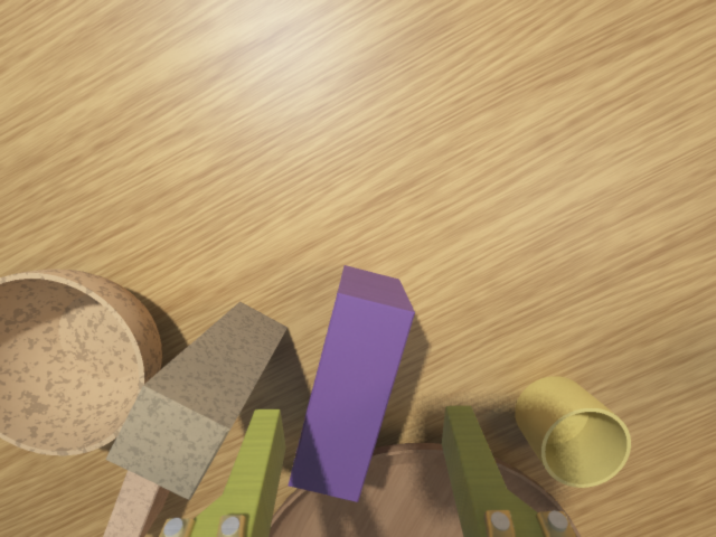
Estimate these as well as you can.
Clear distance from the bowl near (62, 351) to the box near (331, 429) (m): 0.080
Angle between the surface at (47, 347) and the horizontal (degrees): 45
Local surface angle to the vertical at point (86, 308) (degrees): 90
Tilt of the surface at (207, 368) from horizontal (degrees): 90
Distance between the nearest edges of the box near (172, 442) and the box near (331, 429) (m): 0.024
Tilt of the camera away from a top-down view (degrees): 11
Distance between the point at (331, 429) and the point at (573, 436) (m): 0.165
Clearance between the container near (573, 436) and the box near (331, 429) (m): 0.092
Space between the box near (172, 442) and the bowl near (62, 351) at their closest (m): 0.018
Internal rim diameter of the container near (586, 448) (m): 0.043
